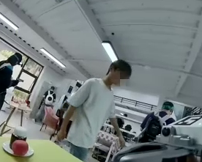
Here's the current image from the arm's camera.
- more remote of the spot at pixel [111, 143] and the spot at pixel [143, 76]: spot at pixel [143, 76]
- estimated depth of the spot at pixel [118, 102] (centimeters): 424
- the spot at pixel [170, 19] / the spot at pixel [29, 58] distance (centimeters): 534
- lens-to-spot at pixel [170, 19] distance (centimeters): 154
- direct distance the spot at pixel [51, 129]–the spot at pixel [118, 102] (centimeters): 269
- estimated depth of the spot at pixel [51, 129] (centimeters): 358
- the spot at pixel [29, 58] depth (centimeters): 477
